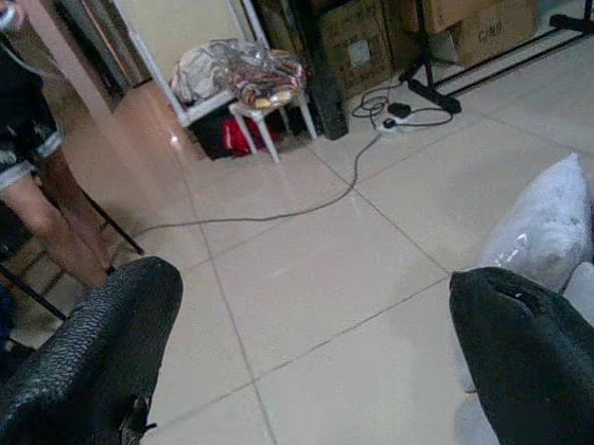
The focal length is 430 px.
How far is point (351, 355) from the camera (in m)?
1.02
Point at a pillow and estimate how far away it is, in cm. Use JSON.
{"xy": [539, 241], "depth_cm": 62.1}
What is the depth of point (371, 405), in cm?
91.6
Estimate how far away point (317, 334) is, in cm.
110.5
